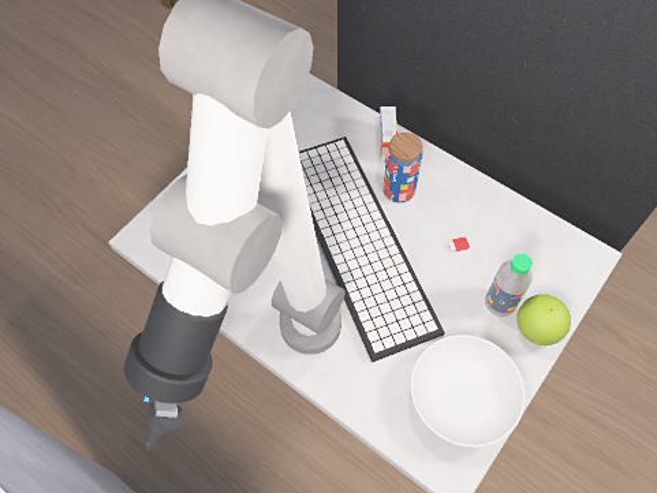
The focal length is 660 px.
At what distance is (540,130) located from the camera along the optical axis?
4.257 feet

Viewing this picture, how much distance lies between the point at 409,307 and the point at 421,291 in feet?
0.127

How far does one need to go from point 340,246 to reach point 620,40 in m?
0.562

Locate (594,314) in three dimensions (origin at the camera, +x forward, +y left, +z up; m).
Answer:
(2.023, -0.818, -0.209)

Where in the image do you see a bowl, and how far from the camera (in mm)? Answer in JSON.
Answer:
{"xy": [467, 391], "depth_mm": 1042}

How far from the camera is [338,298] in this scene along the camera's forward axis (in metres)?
0.983

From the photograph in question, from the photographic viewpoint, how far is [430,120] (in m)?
1.495

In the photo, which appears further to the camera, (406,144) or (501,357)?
(406,144)

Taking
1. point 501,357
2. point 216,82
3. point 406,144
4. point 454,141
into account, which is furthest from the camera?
point 454,141

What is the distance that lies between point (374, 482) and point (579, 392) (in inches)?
25.54

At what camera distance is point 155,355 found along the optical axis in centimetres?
60.1

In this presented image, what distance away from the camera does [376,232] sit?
1165mm

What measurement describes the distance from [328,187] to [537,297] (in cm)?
41.5

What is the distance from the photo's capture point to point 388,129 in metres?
1.208

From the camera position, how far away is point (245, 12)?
45.8 centimetres

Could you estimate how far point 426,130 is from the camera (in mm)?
1531

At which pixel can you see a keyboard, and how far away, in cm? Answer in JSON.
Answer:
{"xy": [365, 253], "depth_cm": 114.9}

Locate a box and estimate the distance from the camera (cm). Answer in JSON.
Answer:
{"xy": [387, 129], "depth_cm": 120.8}

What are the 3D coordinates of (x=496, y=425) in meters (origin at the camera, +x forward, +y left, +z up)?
(1.003, -0.255, -0.271)

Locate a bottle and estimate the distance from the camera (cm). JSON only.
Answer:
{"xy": [510, 286], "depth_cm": 101.1}
